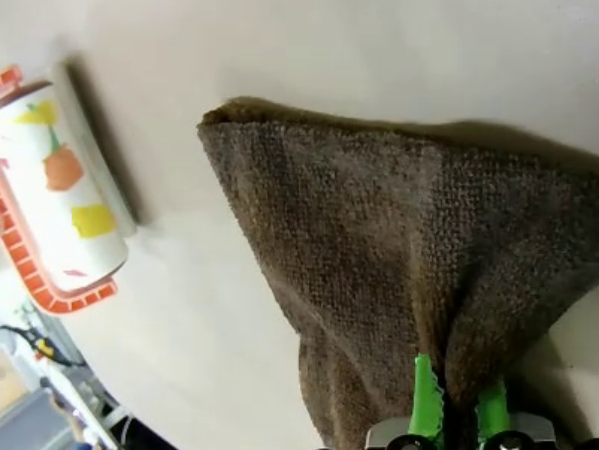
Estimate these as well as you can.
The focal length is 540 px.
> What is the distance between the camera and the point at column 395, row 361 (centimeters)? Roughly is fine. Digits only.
16
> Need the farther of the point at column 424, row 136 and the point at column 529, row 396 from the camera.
point at column 529, row 396
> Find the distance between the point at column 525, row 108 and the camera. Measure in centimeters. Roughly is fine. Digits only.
12
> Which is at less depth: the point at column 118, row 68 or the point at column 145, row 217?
point at column 118, row 68
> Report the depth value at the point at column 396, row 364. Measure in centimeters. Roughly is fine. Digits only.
16
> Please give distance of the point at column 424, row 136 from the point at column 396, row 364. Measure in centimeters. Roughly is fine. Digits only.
7
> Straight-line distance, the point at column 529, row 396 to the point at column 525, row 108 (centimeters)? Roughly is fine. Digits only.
10
